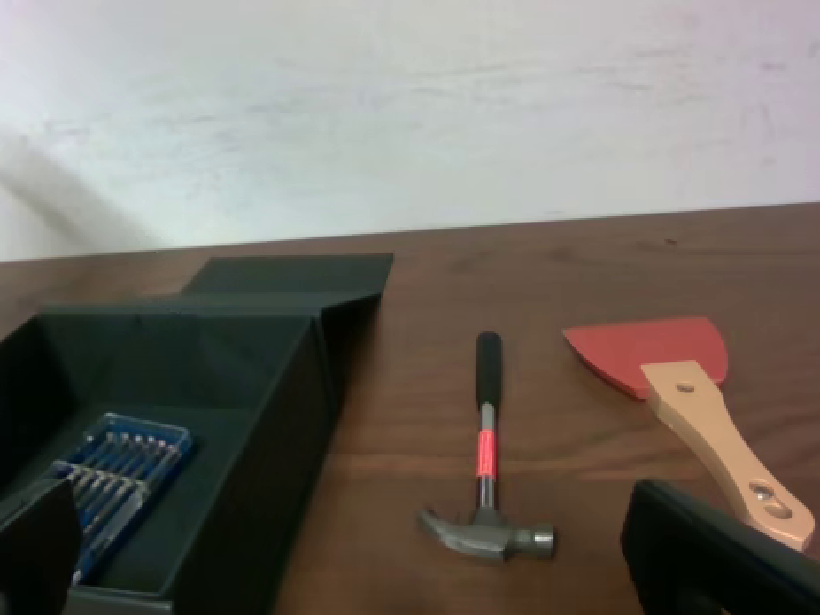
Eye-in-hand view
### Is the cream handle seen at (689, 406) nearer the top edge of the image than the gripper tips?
Yes.

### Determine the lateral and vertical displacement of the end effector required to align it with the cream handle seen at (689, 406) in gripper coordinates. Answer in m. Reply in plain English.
The sideways and vertical offset from the gripper's axis to the cream handle seen at (689, 406) is 0.188 meters right and 0.105 meters down.

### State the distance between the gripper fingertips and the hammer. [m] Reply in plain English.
The distance from the fingertips to the hammer is 0.198 meters.

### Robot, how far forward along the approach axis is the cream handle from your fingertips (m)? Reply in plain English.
The forward offset of the cream handle from the gripper's fingertips along the tool axis is 0.196 meters.

